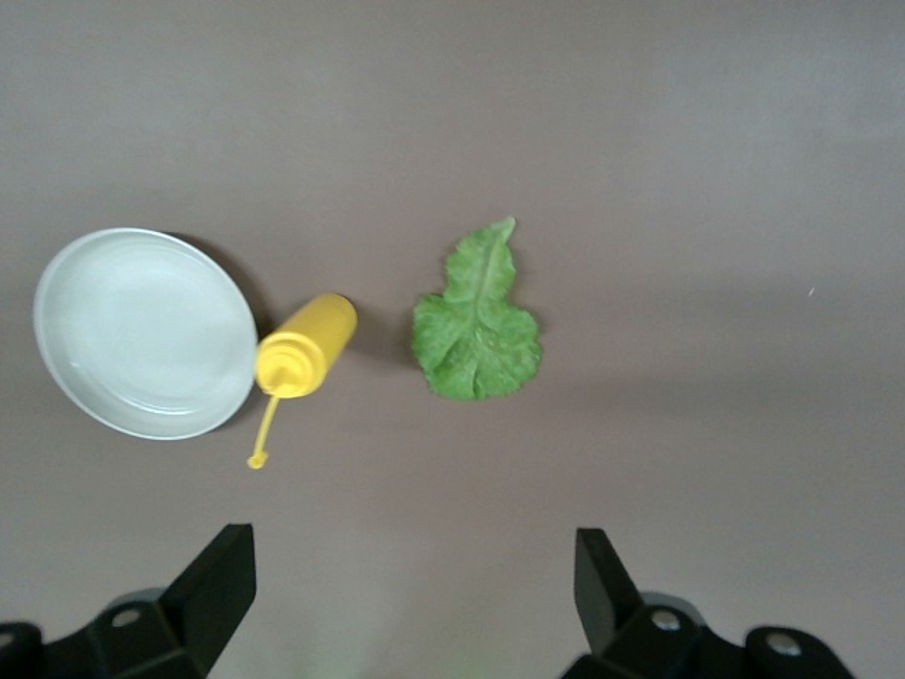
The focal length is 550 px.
If the yellow squeeze bottle located at 297,354 and the green lettuce leaf were packed into a tray keeping their left-to-right order from the photo, which end would the green lettuce leaf go in, left or right?
(A) left
(B) right
B
In a left-right mirrored copy of the photo, which side of the yellow squeeze bottle located at 297,354 is the green lettuce leaf on, left or right?
(A) right
(B) left
B
